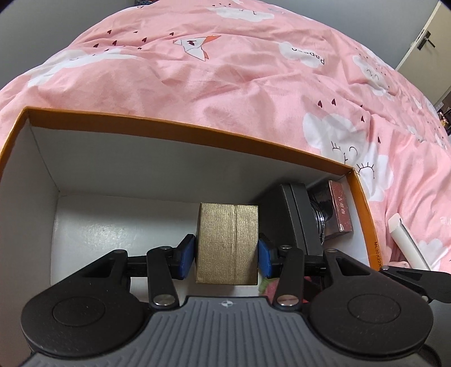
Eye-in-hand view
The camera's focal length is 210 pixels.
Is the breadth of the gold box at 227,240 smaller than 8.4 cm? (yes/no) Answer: Yes
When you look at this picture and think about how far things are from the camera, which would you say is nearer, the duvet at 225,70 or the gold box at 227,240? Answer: The gold box
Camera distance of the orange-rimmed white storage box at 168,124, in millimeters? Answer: About 119 mm
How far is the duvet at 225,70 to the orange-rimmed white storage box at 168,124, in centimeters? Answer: About 24.4 cm
